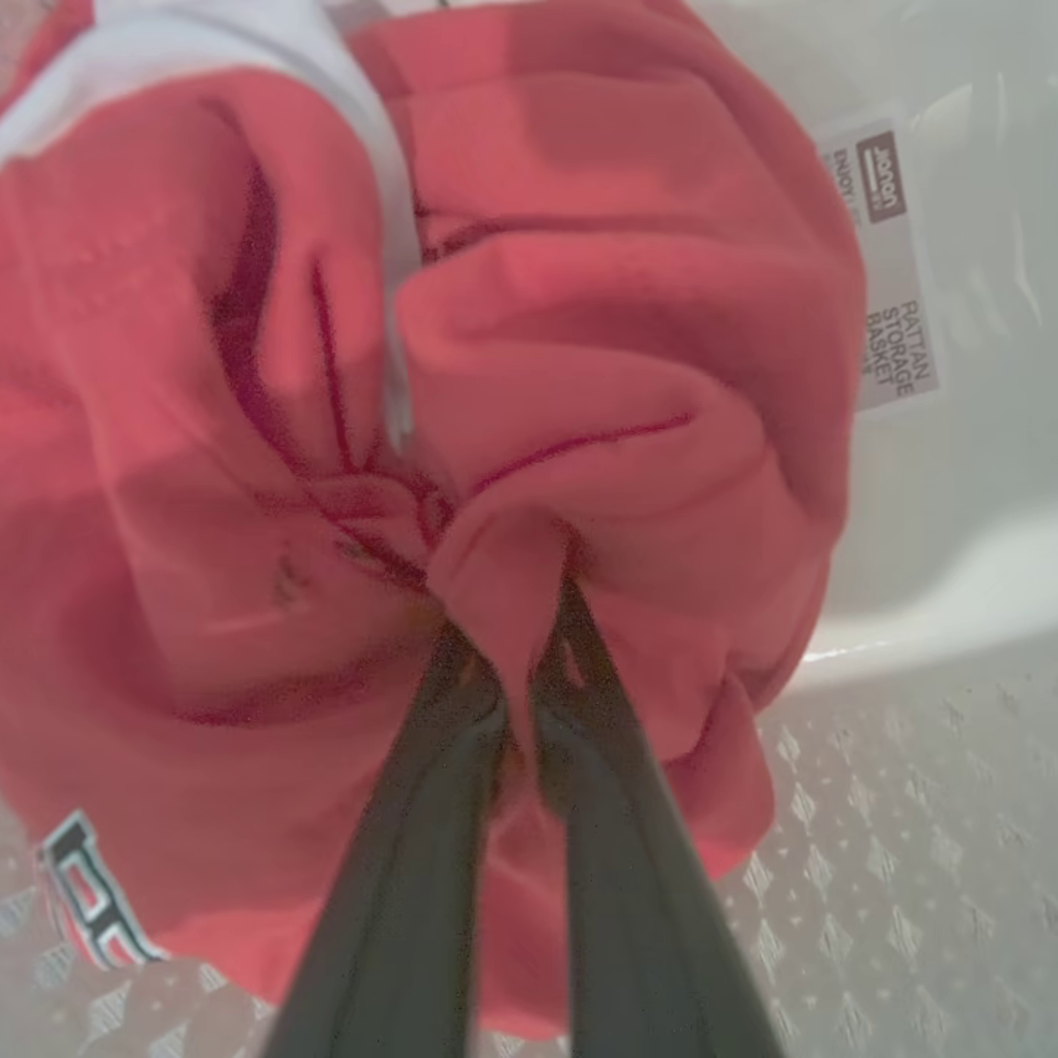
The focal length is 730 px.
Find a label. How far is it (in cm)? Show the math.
Location: (894, 279)
Opposite edges: (858, 116), (903, 402)
Apparent size = sqrt((903 - 858)^2 + (402 - 116)^2) = 290 px
Physical size ≈ 6.1 cm
Distance from the camera = focal length * physical size / apparent size = 730 * 6.1 / 290 = 15.4 cm
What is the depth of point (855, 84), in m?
0.144
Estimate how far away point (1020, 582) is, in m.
0.173
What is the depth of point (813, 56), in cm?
14.4
